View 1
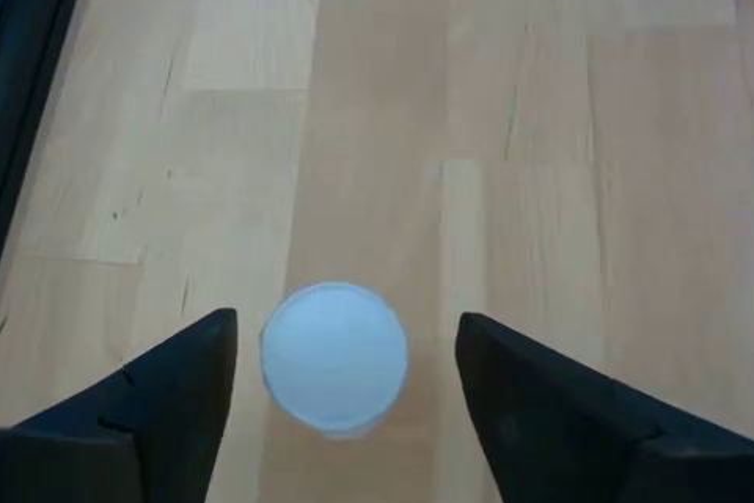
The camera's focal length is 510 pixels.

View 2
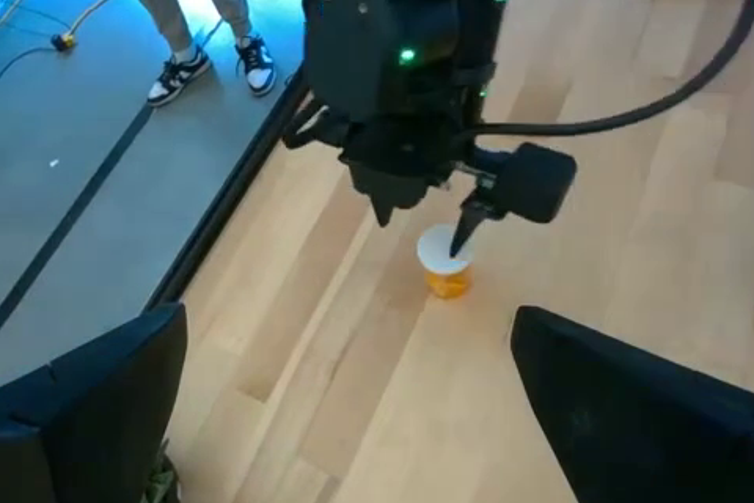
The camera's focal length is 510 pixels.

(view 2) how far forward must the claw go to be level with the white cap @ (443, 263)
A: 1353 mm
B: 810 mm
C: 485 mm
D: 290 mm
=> D
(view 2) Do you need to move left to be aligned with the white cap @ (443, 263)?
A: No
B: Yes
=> A
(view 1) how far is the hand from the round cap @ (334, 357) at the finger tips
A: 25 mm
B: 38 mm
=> A
